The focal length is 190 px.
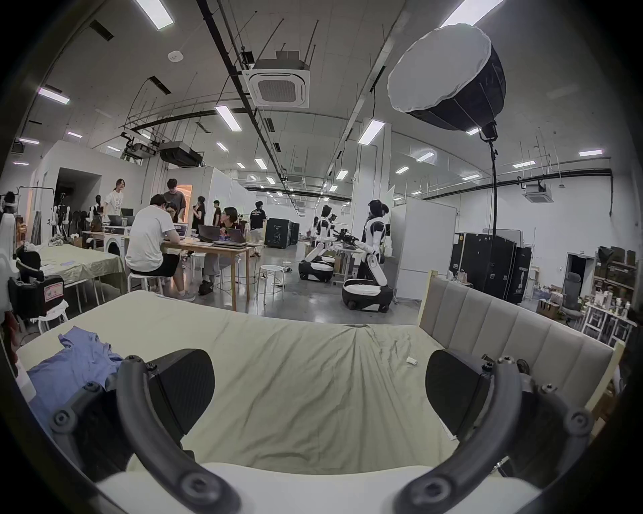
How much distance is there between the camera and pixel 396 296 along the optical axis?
3.04 meters

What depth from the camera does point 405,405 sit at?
471mm

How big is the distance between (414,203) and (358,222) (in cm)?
297.8

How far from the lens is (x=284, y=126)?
233.98 inches

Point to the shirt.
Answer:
(74, 366)

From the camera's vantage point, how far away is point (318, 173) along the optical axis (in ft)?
26.41

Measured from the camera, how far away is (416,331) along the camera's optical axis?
103.6cm

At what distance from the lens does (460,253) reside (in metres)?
3.69

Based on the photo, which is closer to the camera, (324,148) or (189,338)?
(189,338)

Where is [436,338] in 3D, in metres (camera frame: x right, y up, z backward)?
(0.660, -0.469, -0.903)

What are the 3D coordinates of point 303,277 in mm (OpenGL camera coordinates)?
(-367, -420, -3838)

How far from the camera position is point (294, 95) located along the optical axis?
7.754ft

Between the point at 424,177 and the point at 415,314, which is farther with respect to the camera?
the point at 424,177

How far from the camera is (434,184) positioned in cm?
719.9

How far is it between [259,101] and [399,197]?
6.47 metres

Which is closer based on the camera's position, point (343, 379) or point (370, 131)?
point (343, 379)

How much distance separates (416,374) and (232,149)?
8.85 m

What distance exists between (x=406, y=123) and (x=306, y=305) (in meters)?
6.18
